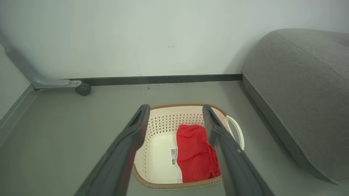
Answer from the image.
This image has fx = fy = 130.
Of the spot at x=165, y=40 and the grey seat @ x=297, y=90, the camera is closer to the grey seat @ x=297, y=90.
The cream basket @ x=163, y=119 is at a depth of 48 cm.
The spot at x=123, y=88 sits 69 cm from the camera.
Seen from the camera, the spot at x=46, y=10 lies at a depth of 42 cm.
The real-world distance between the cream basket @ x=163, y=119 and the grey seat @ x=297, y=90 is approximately 46 cm.
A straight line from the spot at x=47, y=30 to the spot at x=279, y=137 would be 104 cm long.
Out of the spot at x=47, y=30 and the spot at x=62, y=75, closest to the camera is the spot at x=47, y=30.
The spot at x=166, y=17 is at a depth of 51 cm.
